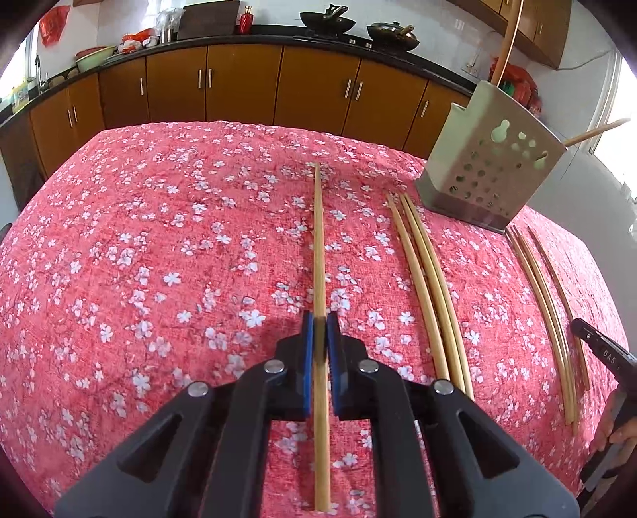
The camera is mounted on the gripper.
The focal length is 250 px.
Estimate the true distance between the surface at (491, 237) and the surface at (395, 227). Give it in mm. Approximately 136 millimetres
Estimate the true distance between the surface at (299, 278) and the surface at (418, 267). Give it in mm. Approximately 85 millimetres
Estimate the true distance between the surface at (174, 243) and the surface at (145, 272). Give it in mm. Approximately 29 millimetres
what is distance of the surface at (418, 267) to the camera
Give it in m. Approximately 0.164 metres
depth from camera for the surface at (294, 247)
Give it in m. Approximately 0.161 metres
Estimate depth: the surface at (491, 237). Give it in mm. Approximately 227 millimetres
